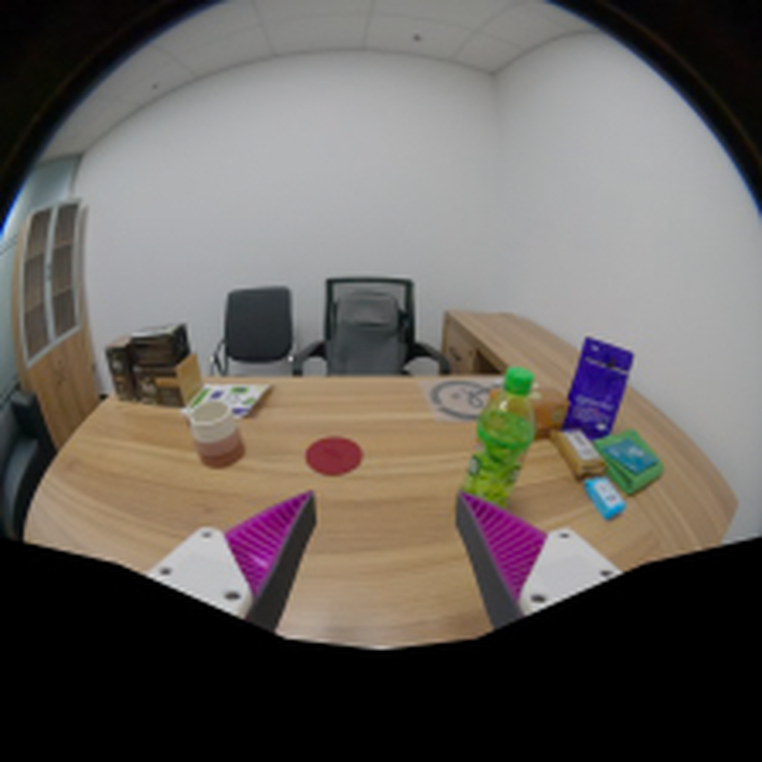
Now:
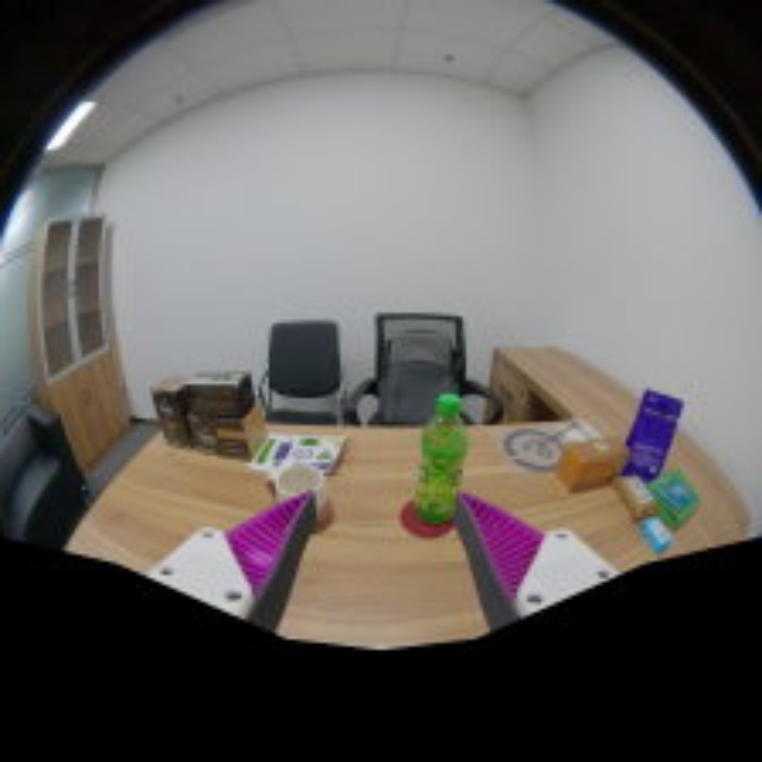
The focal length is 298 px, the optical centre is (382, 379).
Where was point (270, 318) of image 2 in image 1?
[227, 287]
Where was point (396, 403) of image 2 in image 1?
[342, 363]
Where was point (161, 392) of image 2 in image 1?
[112, 349]
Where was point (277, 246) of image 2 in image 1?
[235, 217]
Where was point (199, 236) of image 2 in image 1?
[164, 212]
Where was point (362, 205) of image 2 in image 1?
[318, 175]
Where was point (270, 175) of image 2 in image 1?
[232, 150]
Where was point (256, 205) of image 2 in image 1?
[218, 180]
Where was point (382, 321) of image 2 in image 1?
[332, 285]
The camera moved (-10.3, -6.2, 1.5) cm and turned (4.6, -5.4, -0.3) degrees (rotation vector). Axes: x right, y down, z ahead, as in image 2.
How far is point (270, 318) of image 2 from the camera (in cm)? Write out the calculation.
In image 1: (227, 287)
Lens distortion: too large to triangulate
Estimated depth ≈ 161.9 cm
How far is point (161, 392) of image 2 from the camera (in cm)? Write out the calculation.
In image 1: (112, 349)
Lens distortion: too large to triangulate
Estimated depth ≈ 50.5 cm
